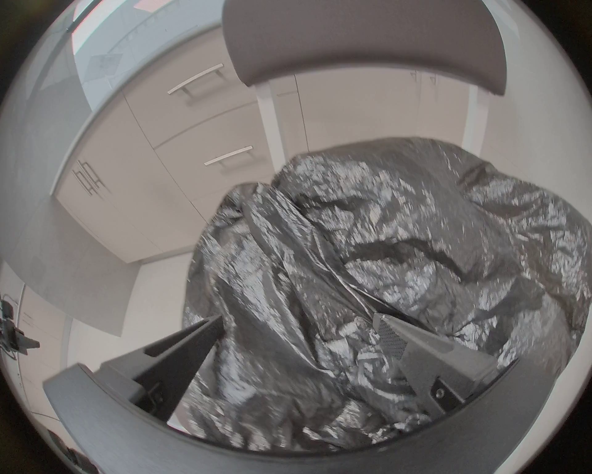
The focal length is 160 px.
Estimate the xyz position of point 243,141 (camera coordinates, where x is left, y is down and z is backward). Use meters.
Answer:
(0.142, -0.259, -0.384)

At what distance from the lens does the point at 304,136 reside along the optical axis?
1.281ft

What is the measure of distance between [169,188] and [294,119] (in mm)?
470

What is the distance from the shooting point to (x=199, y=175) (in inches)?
17.37

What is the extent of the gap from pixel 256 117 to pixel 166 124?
25.6cm

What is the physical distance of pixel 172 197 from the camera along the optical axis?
0.48 meters

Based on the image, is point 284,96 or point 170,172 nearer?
point 284,96

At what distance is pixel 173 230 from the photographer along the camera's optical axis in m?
0.60

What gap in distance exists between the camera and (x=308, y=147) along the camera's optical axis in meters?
0.42

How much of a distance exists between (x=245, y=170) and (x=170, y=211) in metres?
0.37

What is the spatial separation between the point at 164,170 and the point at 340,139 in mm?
554

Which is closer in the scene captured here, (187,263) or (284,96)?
(284,96)

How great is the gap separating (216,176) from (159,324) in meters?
0.76

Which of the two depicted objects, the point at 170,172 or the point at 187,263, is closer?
the point at 170,172

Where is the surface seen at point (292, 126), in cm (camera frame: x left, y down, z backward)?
(0.9, -28.7, -36.7)

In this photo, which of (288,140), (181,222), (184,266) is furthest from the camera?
(184,266)

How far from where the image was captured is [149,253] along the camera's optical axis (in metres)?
0.69

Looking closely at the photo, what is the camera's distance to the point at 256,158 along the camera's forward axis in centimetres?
42.6

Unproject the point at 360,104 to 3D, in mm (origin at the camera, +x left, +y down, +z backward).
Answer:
(-170, -344, -324)

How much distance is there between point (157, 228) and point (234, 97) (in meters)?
0.63

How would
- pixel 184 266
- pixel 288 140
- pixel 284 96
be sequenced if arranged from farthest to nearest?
1. pixel 184 266
2. pixel 288 140
3. pixel 284 96

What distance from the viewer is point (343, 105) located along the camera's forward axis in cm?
32.9

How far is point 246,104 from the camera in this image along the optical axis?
12.23 inches
